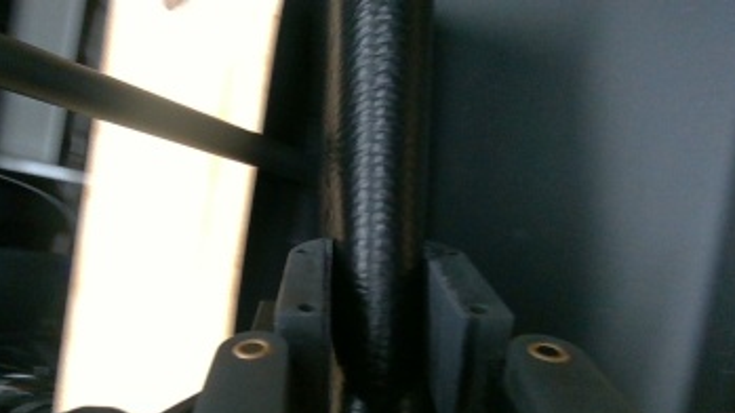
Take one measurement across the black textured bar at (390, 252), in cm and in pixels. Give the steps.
True size ≈ 1.8 cm
Endpoints: (338, 251), (421, 253)
Apparent size = √((421 − 338)² + (253 − 251)²) = 83 px
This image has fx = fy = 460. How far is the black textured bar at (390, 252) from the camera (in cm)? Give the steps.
Distance from the camera = focal length × true size ÷ apparent size = 460 × 1.8 ÷ 83 = 10.0 cm
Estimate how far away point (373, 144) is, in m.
0.099
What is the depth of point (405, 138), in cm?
10.0
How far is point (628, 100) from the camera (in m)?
0.129
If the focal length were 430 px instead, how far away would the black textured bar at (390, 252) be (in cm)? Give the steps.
Distance from the camera = focal length × true size ÷ apparent size = 430 × 1.8 ÷ 83 = 9.3 cm
